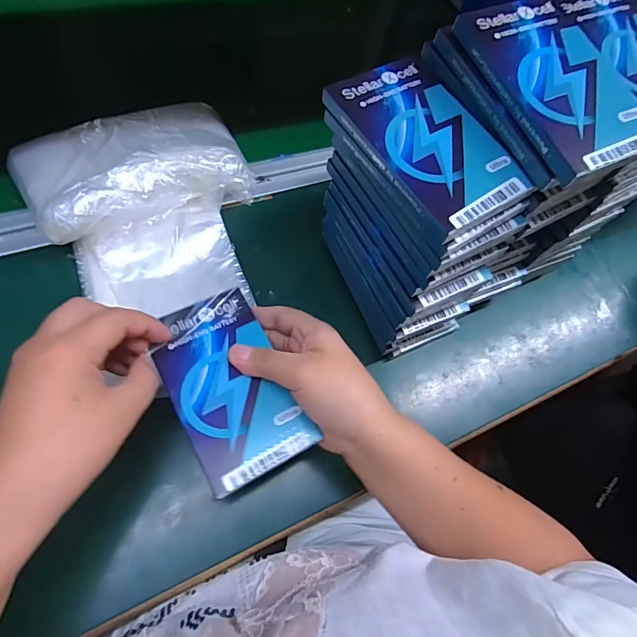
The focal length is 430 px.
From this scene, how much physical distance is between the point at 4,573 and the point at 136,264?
0.232 meters

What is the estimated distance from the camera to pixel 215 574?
308 millimetres

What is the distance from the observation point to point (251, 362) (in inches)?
11.63

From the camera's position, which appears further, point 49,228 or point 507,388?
point 507,388

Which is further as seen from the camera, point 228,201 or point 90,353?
point 228,201

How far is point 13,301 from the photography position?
384 millimetres

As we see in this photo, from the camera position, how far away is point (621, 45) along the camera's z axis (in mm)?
286

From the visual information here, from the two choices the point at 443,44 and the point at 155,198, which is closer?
the point at 443,44

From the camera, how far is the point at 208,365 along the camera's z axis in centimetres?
30.4

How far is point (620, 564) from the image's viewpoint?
0.486 m

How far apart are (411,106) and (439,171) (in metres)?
0.055

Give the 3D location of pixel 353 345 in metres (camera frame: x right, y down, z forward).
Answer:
(0.034, 0.025, 0.392)

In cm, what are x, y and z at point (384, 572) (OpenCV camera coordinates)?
(3.8, 14.3, 23.6)

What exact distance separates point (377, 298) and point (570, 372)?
225mm

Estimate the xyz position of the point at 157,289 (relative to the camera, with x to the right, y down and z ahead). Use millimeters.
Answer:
(-136, -25, 371)

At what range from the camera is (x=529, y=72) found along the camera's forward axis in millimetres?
259

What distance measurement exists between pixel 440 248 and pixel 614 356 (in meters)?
0.307

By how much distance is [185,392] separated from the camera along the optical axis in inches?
11.58

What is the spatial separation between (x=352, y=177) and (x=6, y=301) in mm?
313

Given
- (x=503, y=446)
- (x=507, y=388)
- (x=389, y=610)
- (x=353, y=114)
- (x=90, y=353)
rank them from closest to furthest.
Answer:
1. (x=389, y=610)
2. (x=90, y=353)
3. (x=353, y=114)
4. (x=507, y=388)
5. (x=503, y=446)

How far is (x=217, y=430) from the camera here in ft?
0.928

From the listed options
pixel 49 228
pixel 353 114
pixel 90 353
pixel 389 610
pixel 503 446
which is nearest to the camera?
pixel 389 610

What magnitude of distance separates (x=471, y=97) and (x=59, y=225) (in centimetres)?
31.6
